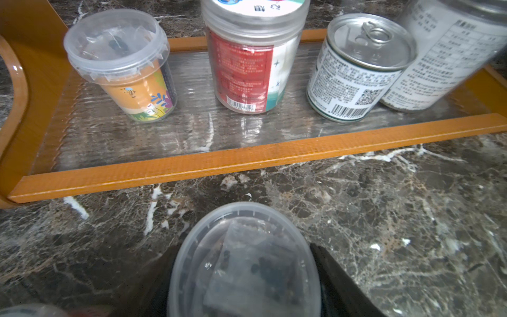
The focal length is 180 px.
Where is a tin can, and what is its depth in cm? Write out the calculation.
Position in the image: (356, 68)
Edge pixels: (318, 55), (394, 81)
Span in pixels = sqrt((394 - 318)^2 + (81 - 55)^2) = 80 px
Actual span ≈ 6.7 cm
Depth = focal length * actual span / span in pixels = 180 * 6.7 / 80 = 15.1 cm
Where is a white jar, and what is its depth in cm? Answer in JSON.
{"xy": [450, 55], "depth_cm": 14.5}
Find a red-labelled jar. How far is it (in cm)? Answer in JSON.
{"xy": [247, 60], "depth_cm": 14.0}
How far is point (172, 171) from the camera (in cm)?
14.9
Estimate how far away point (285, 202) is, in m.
0.165
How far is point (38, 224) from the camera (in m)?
0.148
